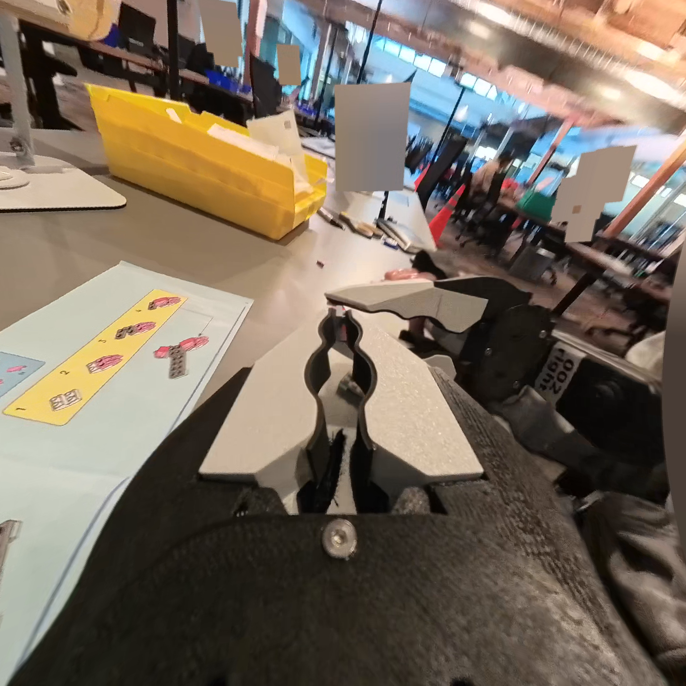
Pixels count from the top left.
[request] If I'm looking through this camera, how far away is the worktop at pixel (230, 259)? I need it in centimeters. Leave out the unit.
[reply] 34.5
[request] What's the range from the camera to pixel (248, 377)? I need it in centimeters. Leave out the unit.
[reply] 9.1
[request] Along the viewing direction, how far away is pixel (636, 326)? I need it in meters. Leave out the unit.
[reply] 2.635
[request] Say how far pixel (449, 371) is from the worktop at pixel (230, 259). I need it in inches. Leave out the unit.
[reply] 11.1
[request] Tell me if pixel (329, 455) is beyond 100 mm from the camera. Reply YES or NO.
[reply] YES
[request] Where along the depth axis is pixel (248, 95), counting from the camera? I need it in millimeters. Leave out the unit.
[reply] 3176
